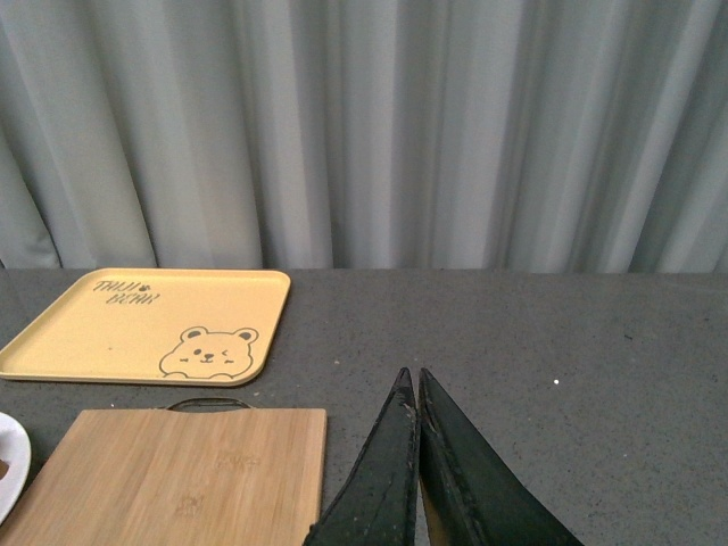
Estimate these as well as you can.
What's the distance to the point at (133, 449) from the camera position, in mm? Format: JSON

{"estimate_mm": 399}

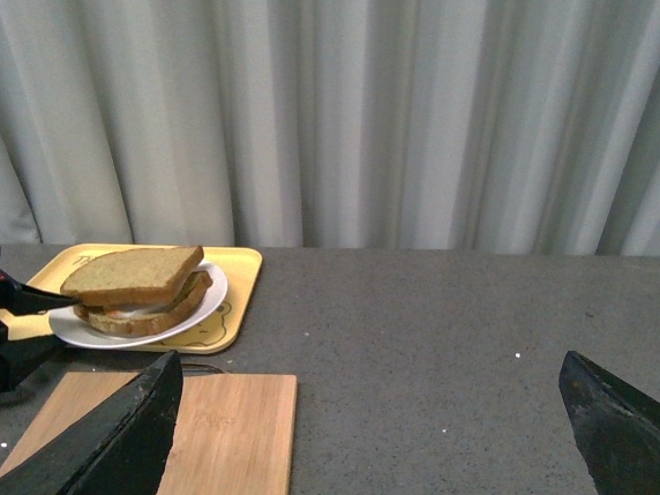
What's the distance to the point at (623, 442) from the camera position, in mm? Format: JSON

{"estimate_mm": 81}

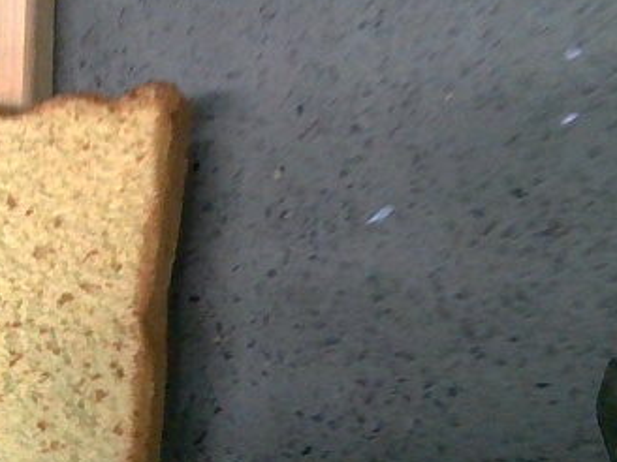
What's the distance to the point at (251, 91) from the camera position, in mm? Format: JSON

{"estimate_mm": 204}

